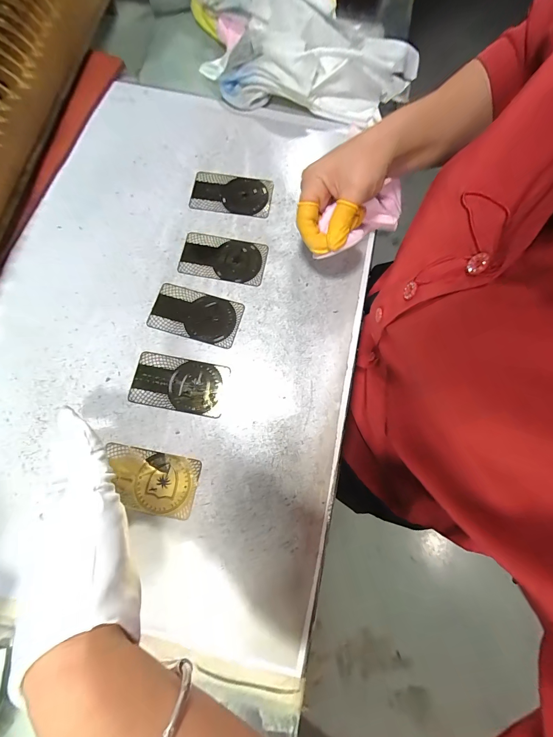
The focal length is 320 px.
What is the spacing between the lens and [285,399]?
294 mm

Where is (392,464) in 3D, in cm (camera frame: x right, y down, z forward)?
(13.6, 11.1, 37.3)

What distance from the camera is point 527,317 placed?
138 mm

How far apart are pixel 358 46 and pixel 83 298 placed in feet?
1.464

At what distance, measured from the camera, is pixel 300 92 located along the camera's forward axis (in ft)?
1.181

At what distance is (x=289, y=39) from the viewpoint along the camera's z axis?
0.351 metres

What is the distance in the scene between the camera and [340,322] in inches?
12.32

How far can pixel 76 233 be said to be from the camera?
34.0cm

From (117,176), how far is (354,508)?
49.9 centimetres

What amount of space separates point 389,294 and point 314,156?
243 mm

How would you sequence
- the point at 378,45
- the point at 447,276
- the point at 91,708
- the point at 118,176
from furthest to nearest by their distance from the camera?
the point at 378,45, the point at 118,176, the point at 447,276, the point at 91,708

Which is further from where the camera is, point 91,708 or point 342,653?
point 342,653

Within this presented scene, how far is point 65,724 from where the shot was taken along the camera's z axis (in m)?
0.126

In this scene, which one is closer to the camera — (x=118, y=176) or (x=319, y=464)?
(x=319, y=464)

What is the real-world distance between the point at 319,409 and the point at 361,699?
3.401 feet

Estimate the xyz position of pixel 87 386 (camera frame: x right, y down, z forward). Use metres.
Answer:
(-0.175, 0.017, 0.295)

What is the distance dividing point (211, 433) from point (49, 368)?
0.165m

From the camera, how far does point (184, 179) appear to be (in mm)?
359

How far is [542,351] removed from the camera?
0.128 metres

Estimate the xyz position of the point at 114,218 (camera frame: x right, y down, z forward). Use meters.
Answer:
(-0.174, -0.162, 0.344)

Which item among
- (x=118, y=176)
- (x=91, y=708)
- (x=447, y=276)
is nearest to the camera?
(x=91, y=708)

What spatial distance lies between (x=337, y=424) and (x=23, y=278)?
34.2cm
